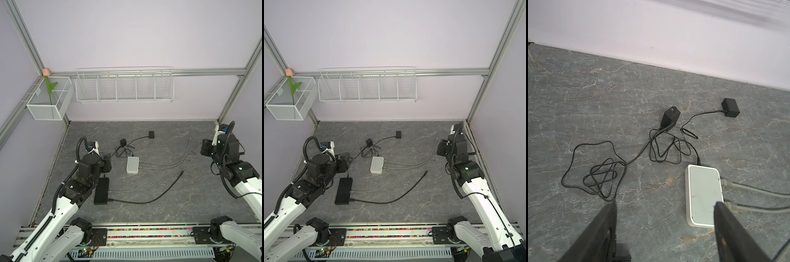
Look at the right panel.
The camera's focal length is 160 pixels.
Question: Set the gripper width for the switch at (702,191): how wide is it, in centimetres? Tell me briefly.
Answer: Something like 7.5 centimeters.

